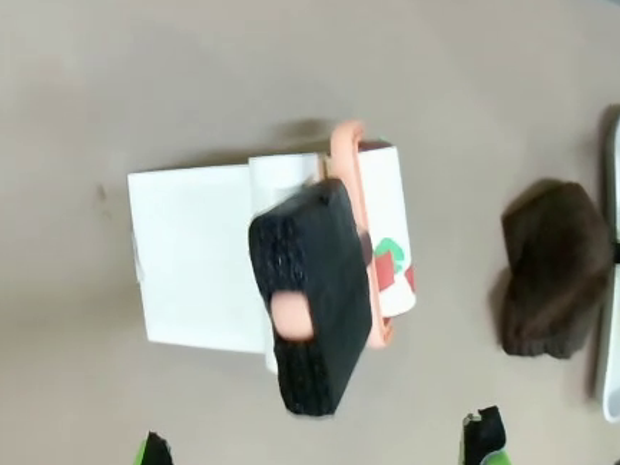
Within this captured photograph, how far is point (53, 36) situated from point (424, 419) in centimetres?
39.6

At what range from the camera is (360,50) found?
1.134 ft

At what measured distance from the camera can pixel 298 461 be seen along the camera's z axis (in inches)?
14.36

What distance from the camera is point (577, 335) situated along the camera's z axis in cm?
41.6

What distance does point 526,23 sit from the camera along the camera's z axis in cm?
41.6

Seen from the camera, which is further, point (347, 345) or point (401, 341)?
point (401, 341)

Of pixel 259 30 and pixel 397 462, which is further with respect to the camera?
pixel 397 462

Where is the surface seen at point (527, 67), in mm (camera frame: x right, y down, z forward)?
(194, -147, 421)

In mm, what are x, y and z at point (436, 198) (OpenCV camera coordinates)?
(96, -27, 388)

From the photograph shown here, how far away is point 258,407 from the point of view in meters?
0.344

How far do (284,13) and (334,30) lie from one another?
1.48 inches

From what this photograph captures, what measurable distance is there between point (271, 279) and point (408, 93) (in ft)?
0.787

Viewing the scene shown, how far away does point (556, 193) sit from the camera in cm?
42.7

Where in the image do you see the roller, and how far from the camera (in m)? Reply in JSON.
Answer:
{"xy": [332, 262], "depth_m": 0.205}

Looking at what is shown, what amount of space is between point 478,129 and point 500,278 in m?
0.129

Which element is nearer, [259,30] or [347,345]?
[347,345]

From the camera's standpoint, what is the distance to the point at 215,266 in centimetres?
27.3

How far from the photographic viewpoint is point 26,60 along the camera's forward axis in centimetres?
25.3
